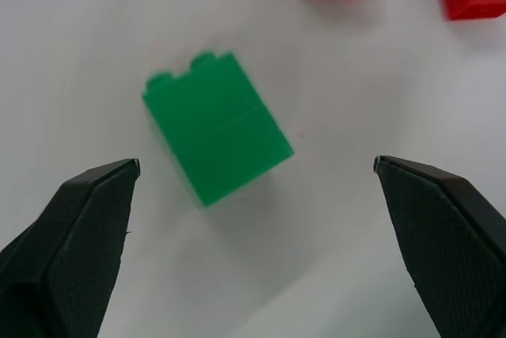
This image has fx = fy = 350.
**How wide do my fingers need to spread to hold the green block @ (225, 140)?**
3.3 centimeters

